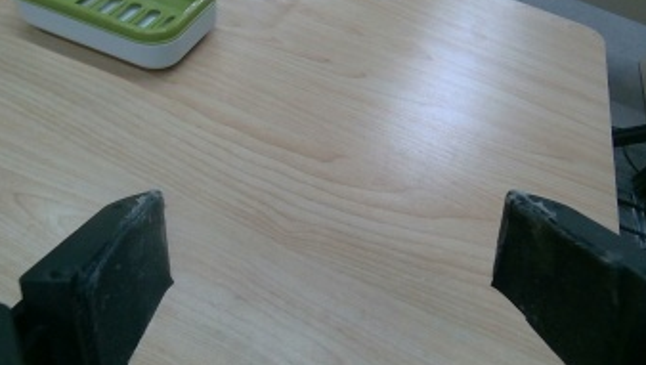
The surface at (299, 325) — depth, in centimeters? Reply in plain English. The z-distance from the camera to the surface at (299, 325) is 20.9 centimeters.
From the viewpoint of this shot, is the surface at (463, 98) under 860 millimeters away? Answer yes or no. Yes
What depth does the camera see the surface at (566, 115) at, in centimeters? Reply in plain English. The surface at (566, 115) appears at a camera distance of 36.5 centimeters.
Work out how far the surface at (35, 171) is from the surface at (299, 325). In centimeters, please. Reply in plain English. A string stretched from the surface at (35, 171) to the surface at (299, 325) would measure 17.8 centimeters.
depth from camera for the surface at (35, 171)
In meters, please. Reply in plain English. The surface at (35, 171) appears at a camera distance of 0.236 meters.
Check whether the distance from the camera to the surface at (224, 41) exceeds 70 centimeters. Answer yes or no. No
